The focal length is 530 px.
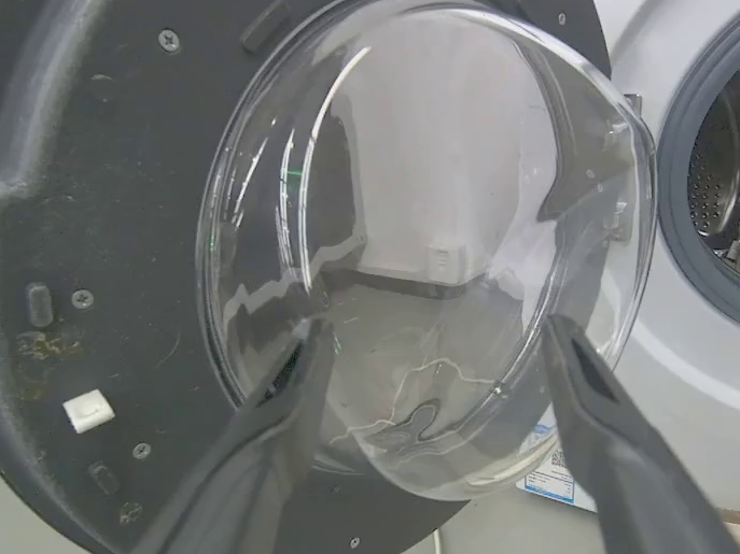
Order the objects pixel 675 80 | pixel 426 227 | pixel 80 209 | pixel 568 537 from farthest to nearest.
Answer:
pixel 568 537
pixel 675 80
pixel 426 227
pixel 80 209

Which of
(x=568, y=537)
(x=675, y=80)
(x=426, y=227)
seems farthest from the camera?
(x=568, y=537)

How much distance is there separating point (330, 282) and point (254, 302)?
3.6 cm

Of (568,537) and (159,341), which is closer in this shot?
(159,341)

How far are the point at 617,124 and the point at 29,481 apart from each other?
338 millimetres

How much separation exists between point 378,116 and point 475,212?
3.01 inches

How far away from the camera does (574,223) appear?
1.025 ft

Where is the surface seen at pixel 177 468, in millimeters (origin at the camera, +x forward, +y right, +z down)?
(260, -91, 92)

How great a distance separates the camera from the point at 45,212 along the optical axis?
212 mm

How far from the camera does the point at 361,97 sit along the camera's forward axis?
25.3 centimetres

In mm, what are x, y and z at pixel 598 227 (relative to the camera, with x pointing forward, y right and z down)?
(312, 141, -31)

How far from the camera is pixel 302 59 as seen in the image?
248 millimetres

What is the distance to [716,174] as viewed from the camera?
75.1cm

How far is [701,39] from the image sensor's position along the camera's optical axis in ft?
1.368

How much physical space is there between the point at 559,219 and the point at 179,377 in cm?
22.6

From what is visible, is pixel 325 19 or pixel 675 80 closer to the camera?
pixel 325 19

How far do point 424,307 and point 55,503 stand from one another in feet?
0.623

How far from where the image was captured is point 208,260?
249 mm

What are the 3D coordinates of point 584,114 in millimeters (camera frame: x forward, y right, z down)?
(294, 124, -94)

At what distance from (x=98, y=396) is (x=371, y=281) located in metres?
0.129

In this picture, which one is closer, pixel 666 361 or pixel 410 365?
pixel 410 365

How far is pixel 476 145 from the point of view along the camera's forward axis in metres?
0.284

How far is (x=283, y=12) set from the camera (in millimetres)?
242
